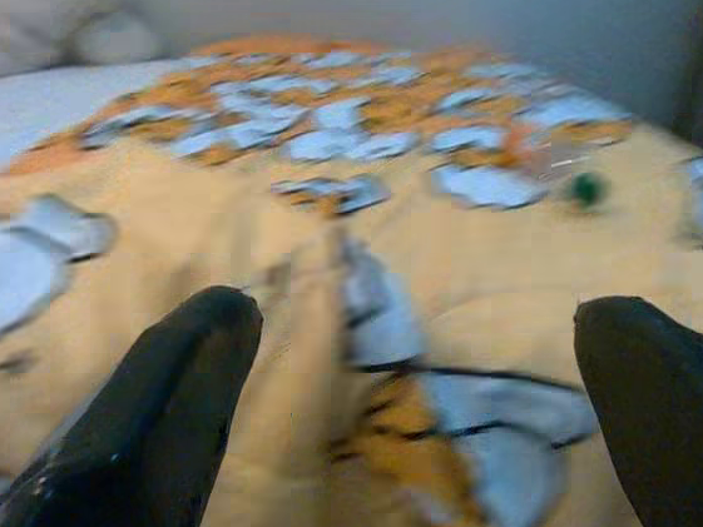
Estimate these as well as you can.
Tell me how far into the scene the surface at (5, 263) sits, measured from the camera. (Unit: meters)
0.389 meters
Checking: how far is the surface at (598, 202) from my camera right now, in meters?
0.449 meters
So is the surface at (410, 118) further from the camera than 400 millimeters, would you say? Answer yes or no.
yes
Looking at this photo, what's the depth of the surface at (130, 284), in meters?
0.351 meters
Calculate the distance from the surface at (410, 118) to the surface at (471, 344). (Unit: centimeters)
44.5 centimeters
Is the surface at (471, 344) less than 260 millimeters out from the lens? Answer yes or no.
no
